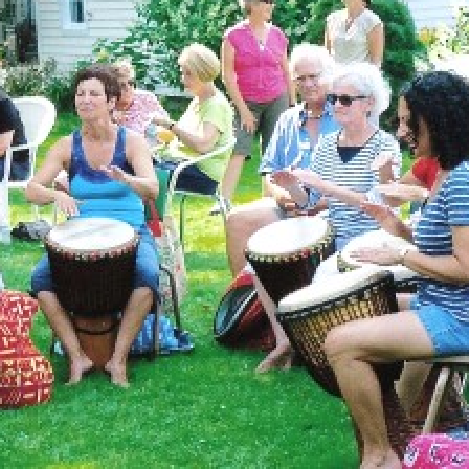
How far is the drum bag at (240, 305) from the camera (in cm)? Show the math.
Endpoints: (246, 268), (246, 350)
Physical span ≈ 38.8 cm
Span in pixels = 350 - 268 = 82 px
Focal length ≈ 1560 px
Distance = focal length · physical span / span in pixels = 1560 · 38.8 / 82 = 738.1 cm
